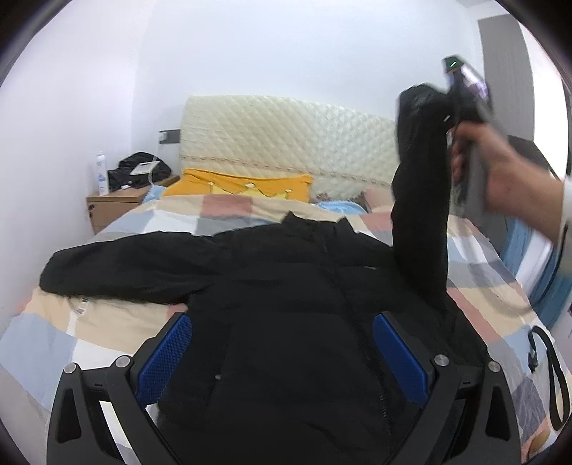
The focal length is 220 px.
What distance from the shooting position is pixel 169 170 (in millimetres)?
1148

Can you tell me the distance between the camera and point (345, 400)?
21.6cm

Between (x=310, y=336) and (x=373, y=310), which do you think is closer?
(x=310, y=336)

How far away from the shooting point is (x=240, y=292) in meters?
0.390

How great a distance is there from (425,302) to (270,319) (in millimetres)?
345

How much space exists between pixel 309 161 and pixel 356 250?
65.2 centimetres

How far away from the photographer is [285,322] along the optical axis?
33.7 cm

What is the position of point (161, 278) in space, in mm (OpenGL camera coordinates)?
(-241, -55, -387)

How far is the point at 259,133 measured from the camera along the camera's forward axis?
97.0cm

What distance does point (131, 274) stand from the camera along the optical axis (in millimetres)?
371

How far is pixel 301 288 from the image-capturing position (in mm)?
412

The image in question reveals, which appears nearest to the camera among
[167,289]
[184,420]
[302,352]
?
[184,420]

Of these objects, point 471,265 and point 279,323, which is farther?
point 471,265

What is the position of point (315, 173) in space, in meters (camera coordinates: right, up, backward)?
(0.159, 0.385, -1.055)

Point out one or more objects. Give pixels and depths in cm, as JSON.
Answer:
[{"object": "pillow", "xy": [243, 186], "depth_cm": 88.3}, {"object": "checked bed", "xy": [118, 322], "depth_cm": 30.1}, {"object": "black jacket", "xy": [286, 304], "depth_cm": 37.2}, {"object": "nightstand", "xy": [114, 204], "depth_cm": 82.1}]

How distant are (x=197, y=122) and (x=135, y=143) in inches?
21.43

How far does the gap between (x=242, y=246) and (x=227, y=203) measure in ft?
0.998

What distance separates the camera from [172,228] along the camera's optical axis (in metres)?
0.633
